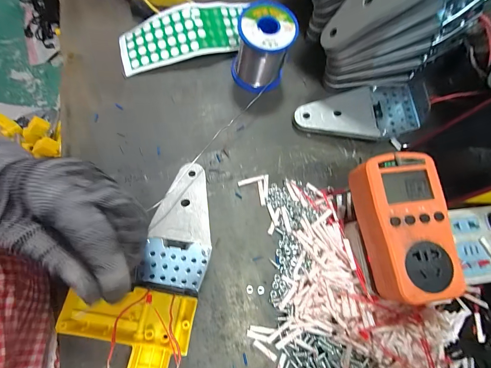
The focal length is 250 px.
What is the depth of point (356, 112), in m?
0.296
